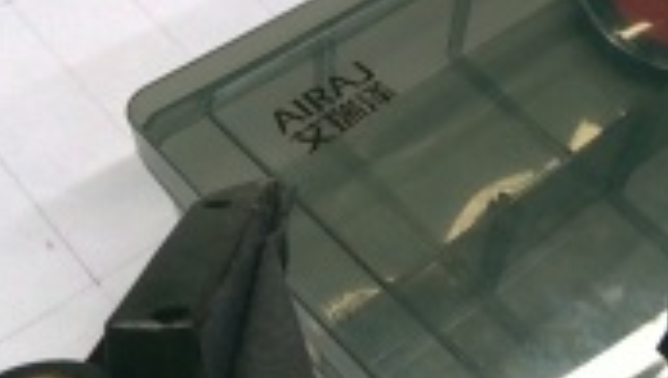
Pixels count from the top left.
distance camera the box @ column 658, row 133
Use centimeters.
22.4 centimeters.

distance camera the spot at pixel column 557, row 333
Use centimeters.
19.8 centimeters.

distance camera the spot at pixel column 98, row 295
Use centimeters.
20.7 centimeters.

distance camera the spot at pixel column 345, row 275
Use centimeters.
15.3 centimeters.

